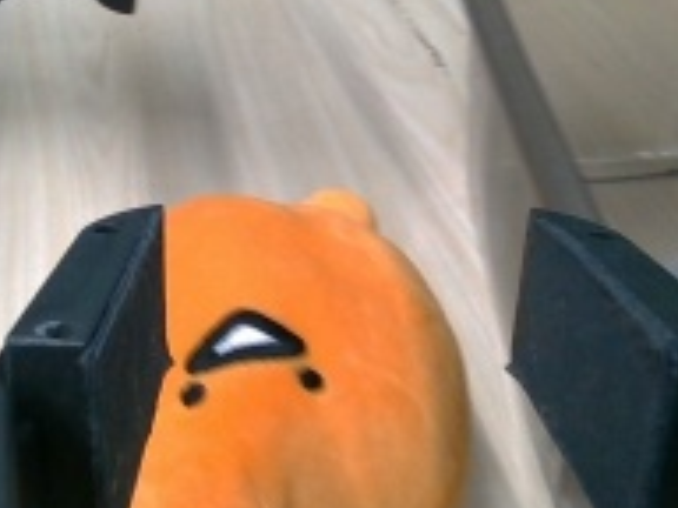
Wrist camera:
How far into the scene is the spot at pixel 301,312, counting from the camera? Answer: About 0.184m
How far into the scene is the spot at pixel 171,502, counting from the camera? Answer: About 0.161m
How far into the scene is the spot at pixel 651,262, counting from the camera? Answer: About 0.089m
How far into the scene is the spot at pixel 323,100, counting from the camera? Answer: About 0.421m
